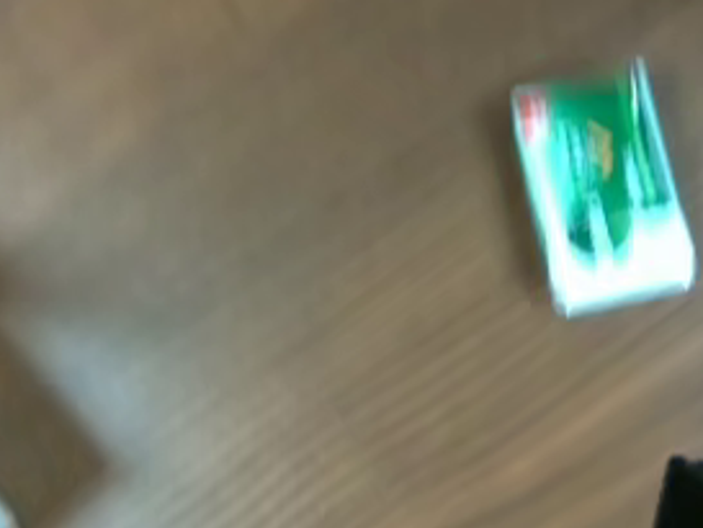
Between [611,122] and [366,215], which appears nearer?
[611,122]

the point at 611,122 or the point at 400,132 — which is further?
the point at 400,132

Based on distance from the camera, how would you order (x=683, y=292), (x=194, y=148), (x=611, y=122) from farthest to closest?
(x=194, y=148)
(x=683, y=292)
(x=611, y=122)

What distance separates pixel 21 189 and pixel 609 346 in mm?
289

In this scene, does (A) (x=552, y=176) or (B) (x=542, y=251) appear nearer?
(A) (x=552, y=176)

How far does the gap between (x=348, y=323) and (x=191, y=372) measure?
0.080m

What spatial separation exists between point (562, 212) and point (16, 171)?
10.36 inches

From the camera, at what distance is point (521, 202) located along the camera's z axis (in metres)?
0.379

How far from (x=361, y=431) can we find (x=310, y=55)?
17.7 cm

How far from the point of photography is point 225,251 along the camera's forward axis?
398mm

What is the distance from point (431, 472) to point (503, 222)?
0.388ft

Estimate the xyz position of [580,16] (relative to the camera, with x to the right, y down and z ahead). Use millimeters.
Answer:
(103, -111, 370)

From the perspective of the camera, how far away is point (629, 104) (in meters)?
0.345

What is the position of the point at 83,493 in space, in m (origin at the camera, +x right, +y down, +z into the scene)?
(-0.132, 0.112, 0.415)

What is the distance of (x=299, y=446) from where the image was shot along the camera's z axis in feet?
1.311

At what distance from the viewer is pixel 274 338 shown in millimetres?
398

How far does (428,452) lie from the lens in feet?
1.286

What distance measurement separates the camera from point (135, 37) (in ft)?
1.302

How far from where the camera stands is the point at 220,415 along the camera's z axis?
0.404 meters

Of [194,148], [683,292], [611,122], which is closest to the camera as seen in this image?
[611,122]

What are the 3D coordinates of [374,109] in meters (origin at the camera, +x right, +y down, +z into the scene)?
(0.011, -0.072, 0.384)

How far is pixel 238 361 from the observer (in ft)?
1.315

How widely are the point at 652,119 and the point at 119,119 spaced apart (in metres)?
0.244
